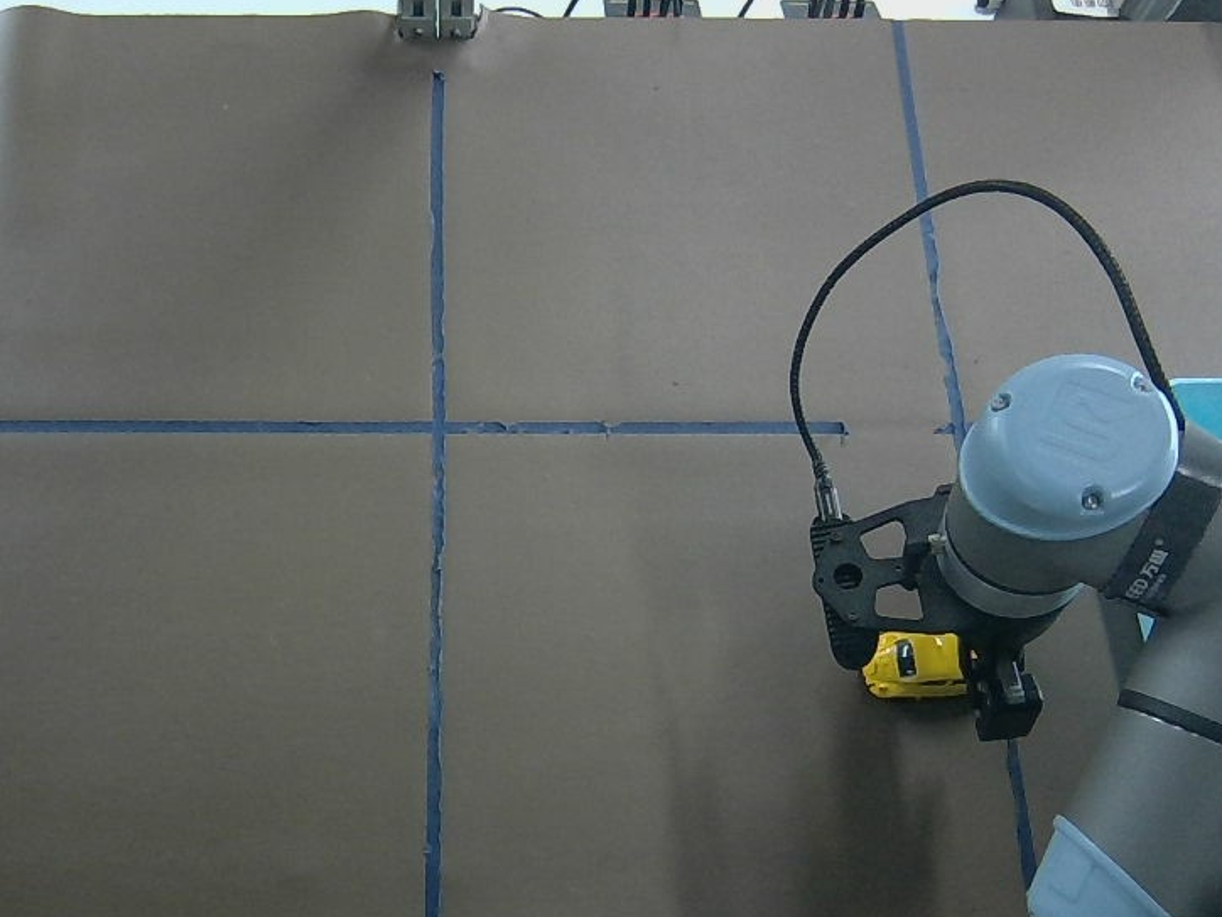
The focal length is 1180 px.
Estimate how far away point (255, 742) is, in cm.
81.4
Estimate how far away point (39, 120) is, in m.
0.988
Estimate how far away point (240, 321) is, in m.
0.932
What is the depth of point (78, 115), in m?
0.995
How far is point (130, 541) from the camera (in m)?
0.863
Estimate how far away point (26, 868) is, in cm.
77.8
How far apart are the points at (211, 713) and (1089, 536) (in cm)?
55.8
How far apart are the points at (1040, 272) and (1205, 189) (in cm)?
17.7
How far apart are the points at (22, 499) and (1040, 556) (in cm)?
68.0
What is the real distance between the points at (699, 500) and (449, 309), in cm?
24.8
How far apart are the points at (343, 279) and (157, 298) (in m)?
0.147
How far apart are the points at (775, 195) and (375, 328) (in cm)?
35.2
